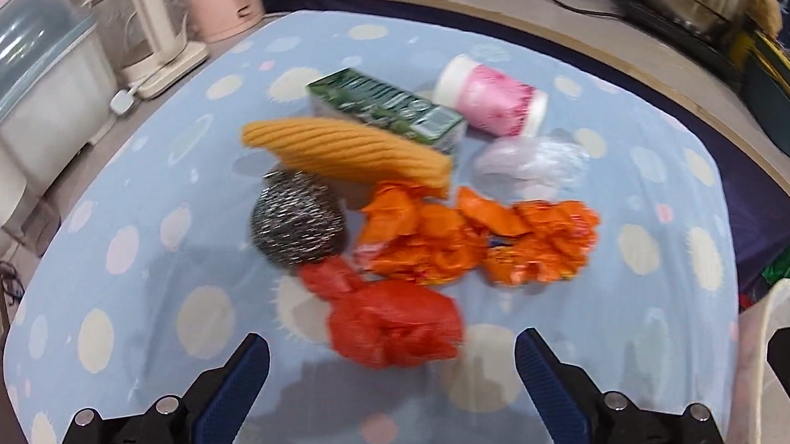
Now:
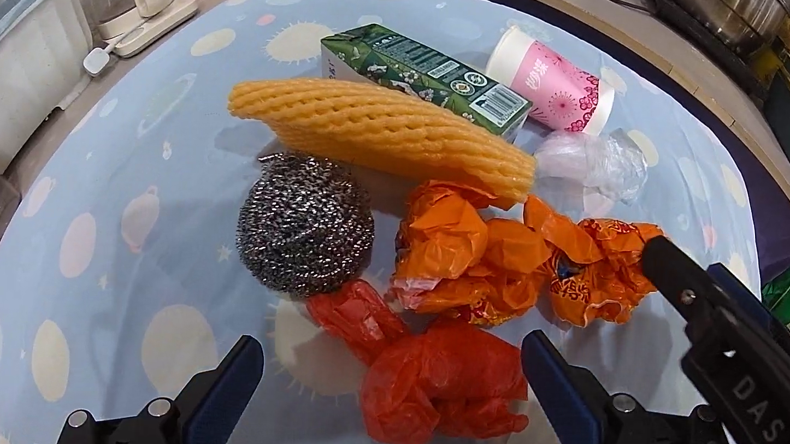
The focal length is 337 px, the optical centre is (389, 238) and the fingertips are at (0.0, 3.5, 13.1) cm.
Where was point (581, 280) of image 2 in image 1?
[511, 250]
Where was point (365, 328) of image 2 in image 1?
[338, 285]
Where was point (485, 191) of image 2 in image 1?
[412, 184]
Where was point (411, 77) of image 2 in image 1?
[370, 109]
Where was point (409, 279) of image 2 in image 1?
[361, 245]
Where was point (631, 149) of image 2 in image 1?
[569, 144]
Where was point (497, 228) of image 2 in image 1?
[425, 208]
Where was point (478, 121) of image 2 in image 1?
[415, 137]
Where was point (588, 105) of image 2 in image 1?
[521, 112]
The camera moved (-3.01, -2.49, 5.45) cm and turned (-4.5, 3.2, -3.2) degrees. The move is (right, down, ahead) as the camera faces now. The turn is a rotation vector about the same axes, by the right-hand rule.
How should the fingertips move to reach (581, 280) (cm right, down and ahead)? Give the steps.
Match in image 1: (511, 250)
Lens distortion: too large to triangulate
Depth by eye ≈ 13.9 cm
Right of the camera ≈ 9.0 cm
Down from the camera ≈ 2.0 cm
From the fingertips = (right, down, depth) - fingertips = (9.0, 2.0, 13.9) - (0.0, 3.5, 13.1) = (9.0, -1.5, 0.8) cm
Between the fingers? no
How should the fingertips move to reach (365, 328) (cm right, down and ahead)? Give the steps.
Match in image 1: (338, 285)
Lens distortion: small
Without the rotation = (338, 285) rotated by (4.5, -3.2, 3.2) degrees = (317, 255)
Parallax in y = 255 - 328 = -73 px
Pixels from centre = 255 - 238 = 17 px
Depth = (focal length · move down - pixels from centre · move ahead) / parallax = (337 · (-2.49) - 17 · 5.45) / (-73) = (-839.13 - 92.65) / (-73) = -931.78 / (-73) = 12.8 cm
Right of the camera = (x - centre x) · depth / focal length = (365 - 389) · 12.8 / 337 = -0.9 cm
Down from the camera = (y - centre y) · depth / focal length = (328 - 238) · 12.8 / 337 = 3.4 cm
From the fingertips = (right, down, depth) - fingertips = (-0.9, 3.4, 12.8) - (0.0, 3.5, 13.1) = (-0.9, -0.1, -0.3) cm
Between the fingers? yes
